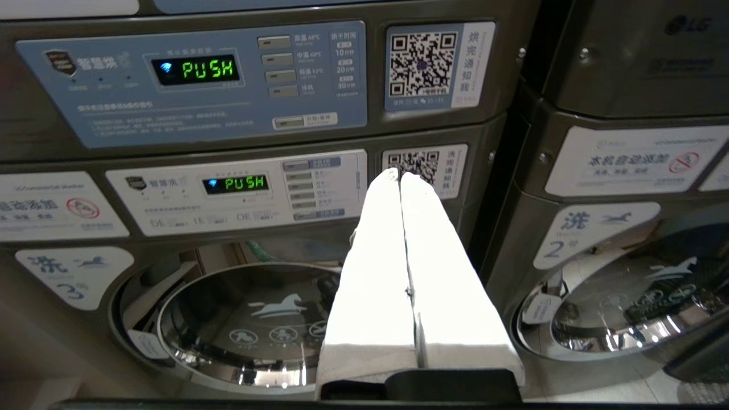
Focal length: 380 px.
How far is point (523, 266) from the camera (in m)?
0.643
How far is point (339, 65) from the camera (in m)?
0.346
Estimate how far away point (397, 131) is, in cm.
41.9
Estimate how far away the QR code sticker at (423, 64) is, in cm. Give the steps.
Real span ~ 6.4 cm
Endpoints: (389, 64), (453, 64)
Span in pixels = 453 - 389 = 64 px
Depth = focal length * real span / span in pixels = 380 * 6.4 / 64 = 38.0 cm
